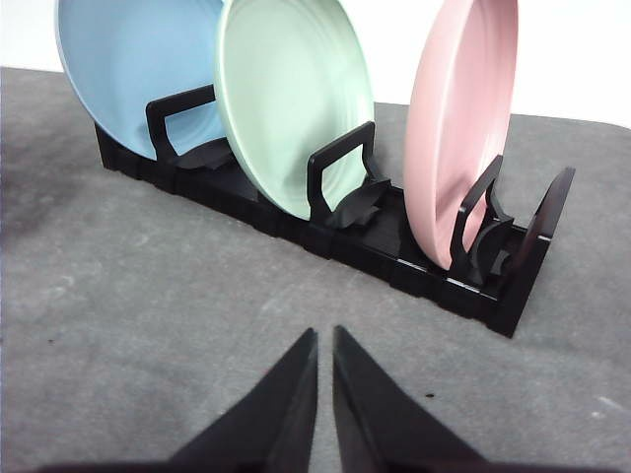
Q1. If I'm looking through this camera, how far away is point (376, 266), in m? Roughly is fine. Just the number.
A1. 0.33

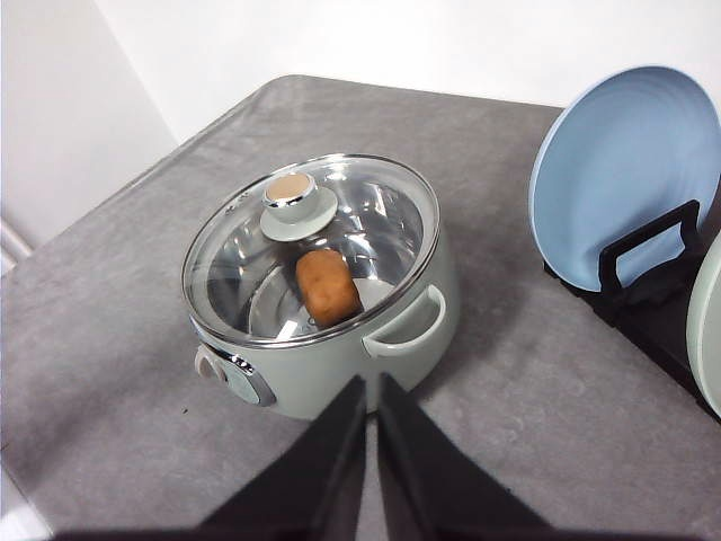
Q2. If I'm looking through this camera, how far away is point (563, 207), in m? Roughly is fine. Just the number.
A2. 0.46

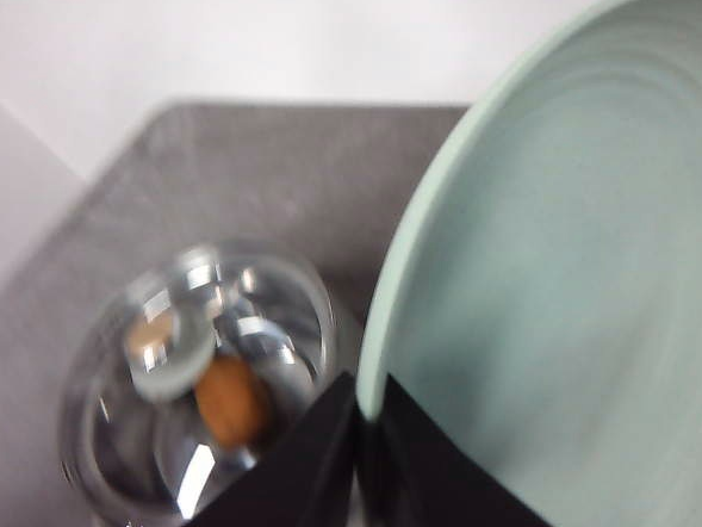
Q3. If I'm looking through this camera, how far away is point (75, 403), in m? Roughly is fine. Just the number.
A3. 0.45

